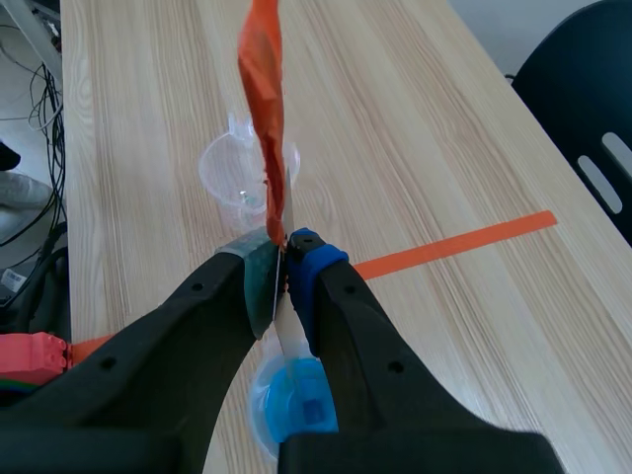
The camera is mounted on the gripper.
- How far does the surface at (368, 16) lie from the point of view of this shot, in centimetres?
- ~61.4 cm
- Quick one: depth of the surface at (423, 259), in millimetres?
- ~421 mm
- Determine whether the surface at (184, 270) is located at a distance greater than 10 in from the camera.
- yep
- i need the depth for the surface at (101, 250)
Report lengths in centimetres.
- ~42.4 cm
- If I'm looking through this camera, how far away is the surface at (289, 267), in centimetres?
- ~11.5 cm
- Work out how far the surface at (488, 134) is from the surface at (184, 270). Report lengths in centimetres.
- ~41.2 cm
